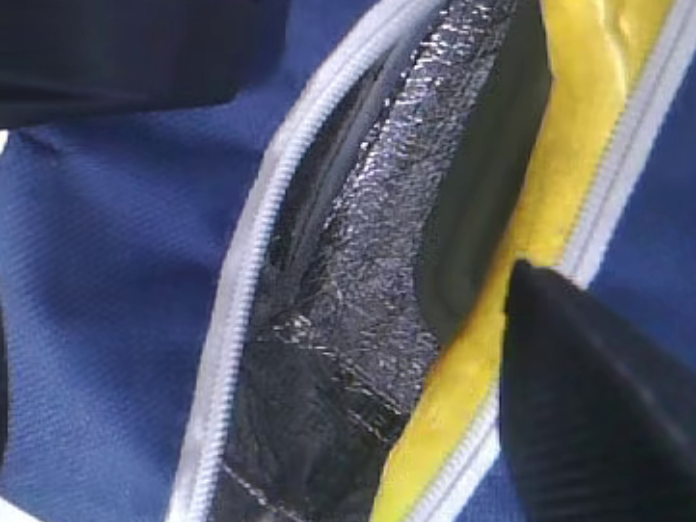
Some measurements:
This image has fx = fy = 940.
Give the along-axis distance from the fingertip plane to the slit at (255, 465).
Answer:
Around 4.8 in to go.
